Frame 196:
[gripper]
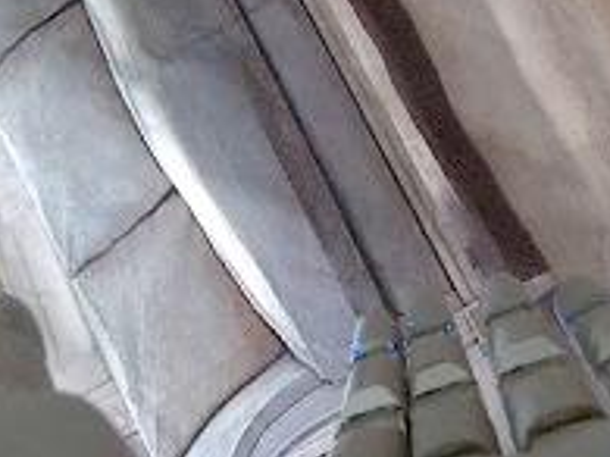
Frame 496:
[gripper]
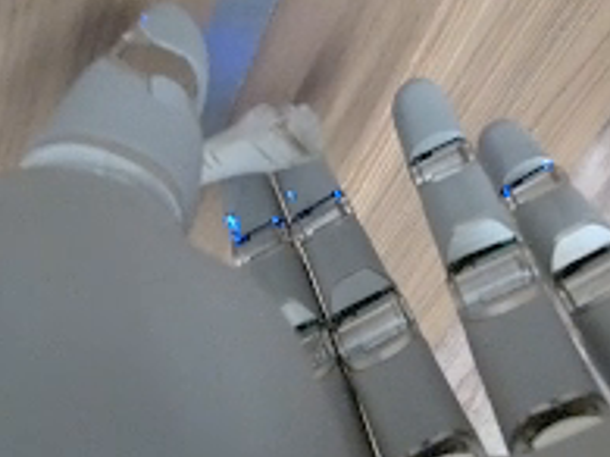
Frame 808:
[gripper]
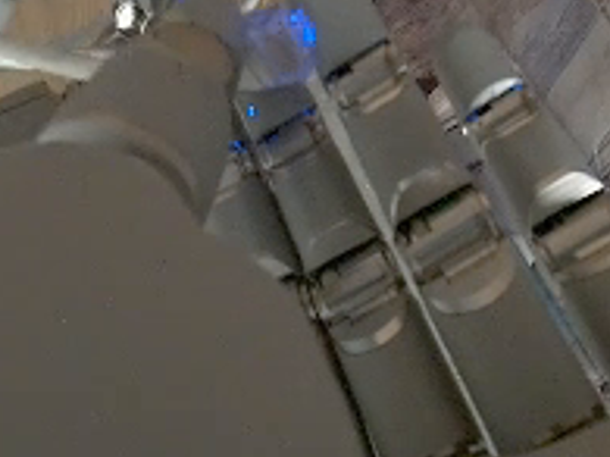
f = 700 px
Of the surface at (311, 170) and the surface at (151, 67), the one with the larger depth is the surface at (311, 170).
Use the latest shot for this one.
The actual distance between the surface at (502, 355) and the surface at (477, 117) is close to 4.5 centimetres.
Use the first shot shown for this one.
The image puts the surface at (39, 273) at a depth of 67.3 centimetres.
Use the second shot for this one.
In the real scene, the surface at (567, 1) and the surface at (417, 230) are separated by 10.9 centimetres, point to point.
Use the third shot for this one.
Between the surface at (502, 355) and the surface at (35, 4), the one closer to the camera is the surface at (502, 355).
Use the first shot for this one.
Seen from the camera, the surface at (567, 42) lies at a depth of 55.2 centimetres.
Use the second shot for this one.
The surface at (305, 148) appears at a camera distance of 15.4 centimetres.
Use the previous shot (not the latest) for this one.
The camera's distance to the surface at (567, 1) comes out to 27.3 centimetres.
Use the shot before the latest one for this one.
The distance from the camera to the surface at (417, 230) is 32.7 centimetres.
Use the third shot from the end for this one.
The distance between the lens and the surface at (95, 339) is 64.8 centimetres.
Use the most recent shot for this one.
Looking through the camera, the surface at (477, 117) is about 13.3 centimetres away.
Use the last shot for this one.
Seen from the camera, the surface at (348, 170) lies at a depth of 13.2 centimetres.
